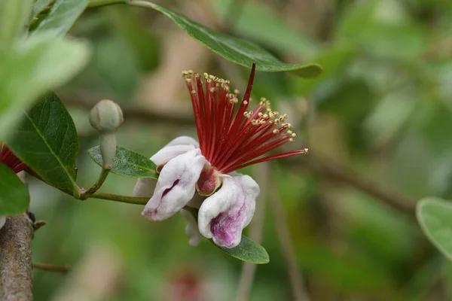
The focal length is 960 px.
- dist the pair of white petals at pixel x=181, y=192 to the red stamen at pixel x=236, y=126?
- 1.0 inches.
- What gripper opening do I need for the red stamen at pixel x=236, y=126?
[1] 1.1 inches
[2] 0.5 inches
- 1
